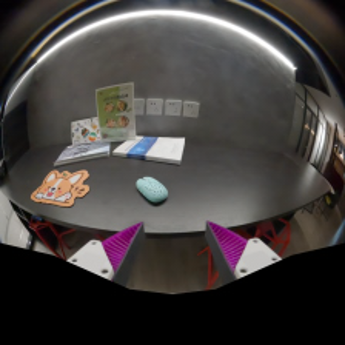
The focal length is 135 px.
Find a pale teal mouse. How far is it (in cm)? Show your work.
Position in the image: (151, 190)
Edge pixels: (143, 197), (158, 182)
Size in pixels = sqrt((158 - 143)^2 + (197 - 182)^2) = 21 px
True size: about 5.7 cm
Depth = focal length * true size / size in pixels = 135 * 5.7 / 21 = 36.6 cm
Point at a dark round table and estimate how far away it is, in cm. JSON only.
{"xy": [216, 185], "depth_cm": 42.4}
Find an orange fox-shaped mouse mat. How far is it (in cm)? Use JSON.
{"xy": [62, 188], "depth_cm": 33.2}
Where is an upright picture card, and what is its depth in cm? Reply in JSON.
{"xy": [114, 110], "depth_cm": 59.2}
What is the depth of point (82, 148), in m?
0.587
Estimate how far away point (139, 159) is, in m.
0.543
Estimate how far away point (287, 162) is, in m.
0.694
